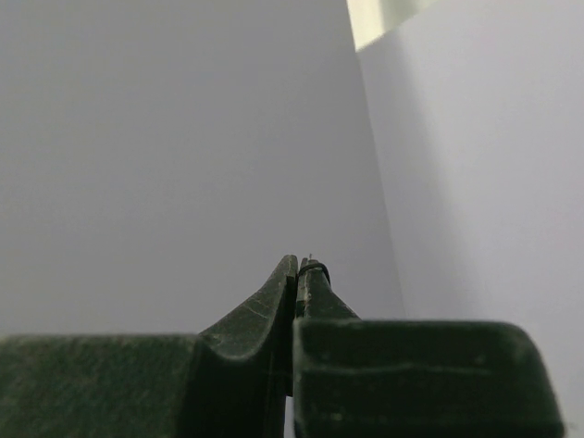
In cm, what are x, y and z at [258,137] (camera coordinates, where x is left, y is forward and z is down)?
(5.8, 71.1, -14.3)

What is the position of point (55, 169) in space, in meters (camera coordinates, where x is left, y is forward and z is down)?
(0.377, 0.660, -0.078)

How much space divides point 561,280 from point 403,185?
12.69 inches

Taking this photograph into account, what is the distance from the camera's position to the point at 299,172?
2.401 ft

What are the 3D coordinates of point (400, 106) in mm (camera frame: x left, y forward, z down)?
(-178, 648, -185)

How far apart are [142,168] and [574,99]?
609 millimetres

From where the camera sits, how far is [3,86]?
636 mm

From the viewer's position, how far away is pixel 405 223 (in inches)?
27.89

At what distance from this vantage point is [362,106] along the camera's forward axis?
735mm

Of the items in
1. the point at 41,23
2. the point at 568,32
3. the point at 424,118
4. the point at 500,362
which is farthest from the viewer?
the point at 41,23

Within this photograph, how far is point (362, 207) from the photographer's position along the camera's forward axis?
76.1cm

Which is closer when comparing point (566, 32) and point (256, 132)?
point (566, 32)

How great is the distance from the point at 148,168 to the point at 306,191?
0.900ft

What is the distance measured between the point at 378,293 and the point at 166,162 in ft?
1.533

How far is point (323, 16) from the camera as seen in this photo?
2.287ft

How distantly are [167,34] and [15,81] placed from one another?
23.9 centimetres

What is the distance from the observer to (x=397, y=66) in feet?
2.076

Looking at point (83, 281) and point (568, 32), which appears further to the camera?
point (83, 281)

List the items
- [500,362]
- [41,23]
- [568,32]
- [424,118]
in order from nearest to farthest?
[500,362] < [568,32] < [424,118] < [41,23]

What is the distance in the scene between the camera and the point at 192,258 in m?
0.717

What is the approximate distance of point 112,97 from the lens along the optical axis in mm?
661

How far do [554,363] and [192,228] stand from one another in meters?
0.561

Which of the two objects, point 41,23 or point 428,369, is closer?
point 428,369
